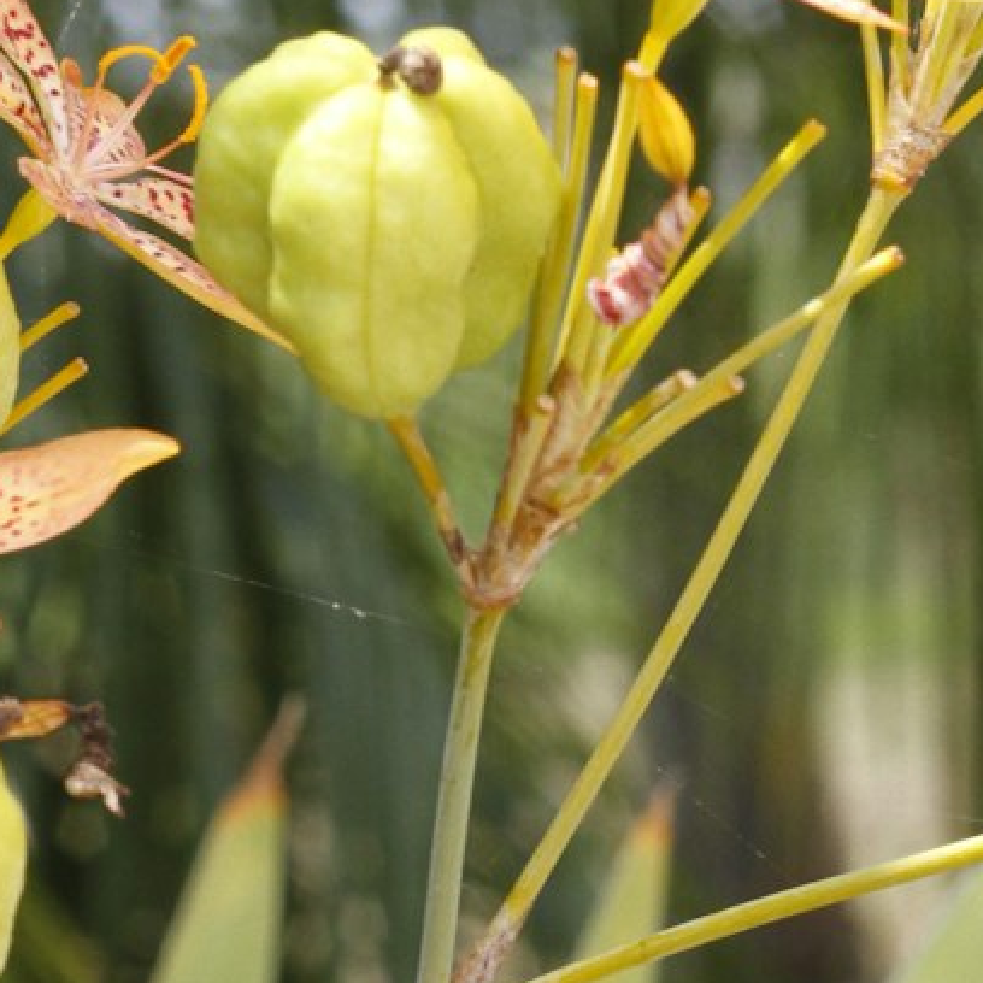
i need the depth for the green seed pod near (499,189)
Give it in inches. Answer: The z-distance from the camera to the green seed pod near (499,189) is 13.6 inches.
